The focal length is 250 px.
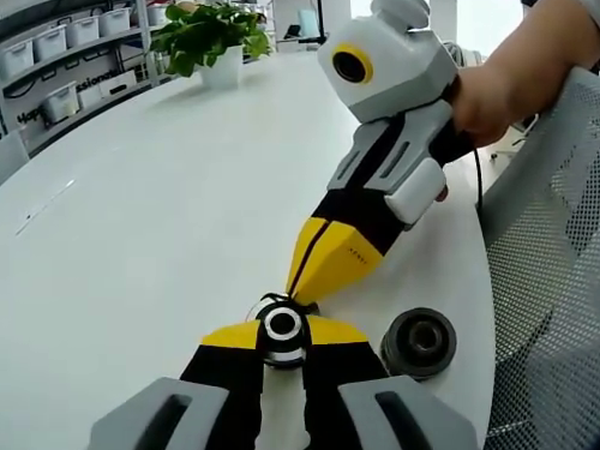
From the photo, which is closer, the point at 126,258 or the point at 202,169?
the point at 126,258

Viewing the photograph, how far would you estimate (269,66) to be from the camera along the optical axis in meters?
0.94

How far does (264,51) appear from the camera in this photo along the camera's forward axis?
60.0cm

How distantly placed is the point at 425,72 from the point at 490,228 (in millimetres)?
179

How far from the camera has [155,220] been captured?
0.23m

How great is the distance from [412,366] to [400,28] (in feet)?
0.59

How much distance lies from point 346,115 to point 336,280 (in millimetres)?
354

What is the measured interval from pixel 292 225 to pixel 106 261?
7.01 inches

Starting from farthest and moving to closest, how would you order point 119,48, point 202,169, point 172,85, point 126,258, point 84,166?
point 119,48 > point 172,85 > point 84,166 > point 202,169 > point 126,258

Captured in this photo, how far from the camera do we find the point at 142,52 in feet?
6.35

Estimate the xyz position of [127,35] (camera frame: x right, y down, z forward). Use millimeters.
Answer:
(-1505, -1613, 1357)

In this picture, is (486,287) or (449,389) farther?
(486,287)

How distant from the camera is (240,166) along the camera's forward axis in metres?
0.29

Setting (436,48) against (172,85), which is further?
(172,85)

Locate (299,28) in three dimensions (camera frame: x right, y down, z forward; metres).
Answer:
(0.005, -1.560, 1.589)

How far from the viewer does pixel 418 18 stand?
9.6 cm

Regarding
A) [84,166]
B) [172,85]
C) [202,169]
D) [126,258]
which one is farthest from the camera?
[172,85]

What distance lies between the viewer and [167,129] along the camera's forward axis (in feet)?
1.42

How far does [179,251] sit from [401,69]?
0.673 feet

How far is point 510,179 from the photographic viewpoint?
184 mm

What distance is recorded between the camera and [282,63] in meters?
1.01

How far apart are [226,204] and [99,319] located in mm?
159

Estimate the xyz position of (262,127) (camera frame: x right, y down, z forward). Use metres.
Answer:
(-0.060, -0.153, 0.378)
